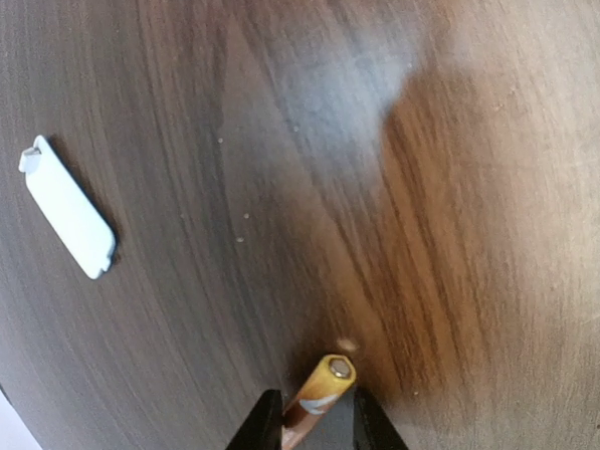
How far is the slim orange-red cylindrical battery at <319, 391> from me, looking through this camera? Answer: I'd say 86mm.
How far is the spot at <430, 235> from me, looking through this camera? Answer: I'd say 74mm.
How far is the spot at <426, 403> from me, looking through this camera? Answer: I'd say 85mm.
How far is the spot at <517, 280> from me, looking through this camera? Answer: I'd say 69mm.
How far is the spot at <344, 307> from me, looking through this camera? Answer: I'd say 86mm.
